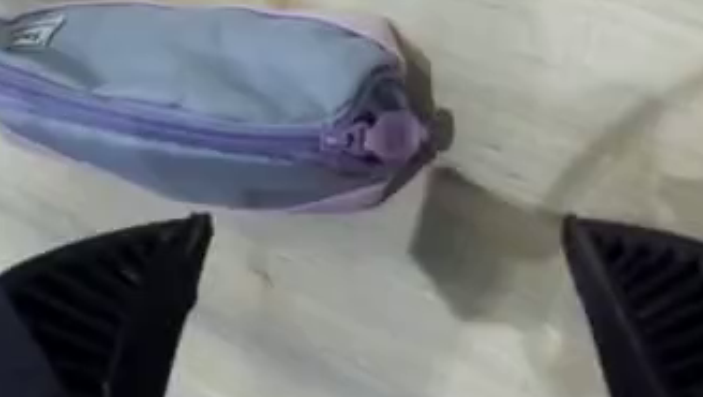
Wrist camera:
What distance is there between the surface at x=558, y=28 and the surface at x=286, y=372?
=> 199 mm
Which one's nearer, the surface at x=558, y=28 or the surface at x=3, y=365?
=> the surface at x=3, y=365
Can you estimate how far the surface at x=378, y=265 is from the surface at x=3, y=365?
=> 231 mm
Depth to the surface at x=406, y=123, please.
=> 294 mm
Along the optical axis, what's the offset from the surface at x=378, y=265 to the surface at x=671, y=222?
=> -55 mm
